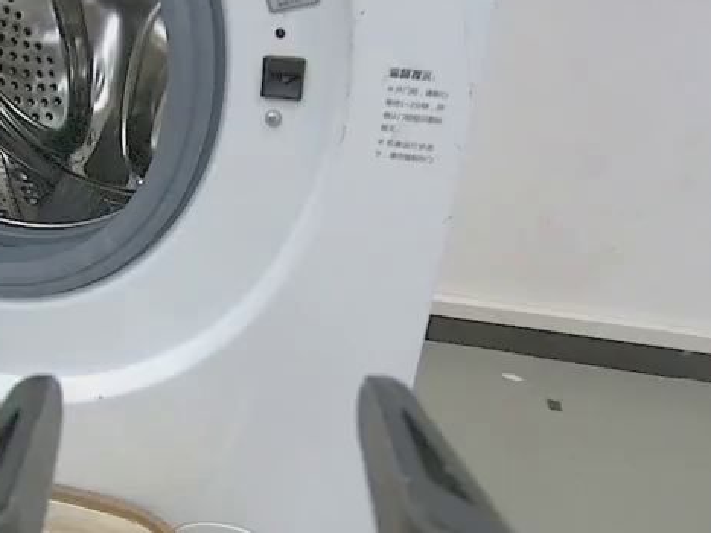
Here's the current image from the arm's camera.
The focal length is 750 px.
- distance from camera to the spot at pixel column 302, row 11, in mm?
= 393
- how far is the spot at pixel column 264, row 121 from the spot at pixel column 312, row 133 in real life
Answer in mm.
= 28
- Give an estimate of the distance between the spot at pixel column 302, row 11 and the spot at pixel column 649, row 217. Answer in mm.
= 684
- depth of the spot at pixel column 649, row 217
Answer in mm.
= 969
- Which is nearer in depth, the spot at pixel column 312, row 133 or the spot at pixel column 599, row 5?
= spot at pixel column 312, row 133
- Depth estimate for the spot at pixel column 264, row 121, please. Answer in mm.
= 421
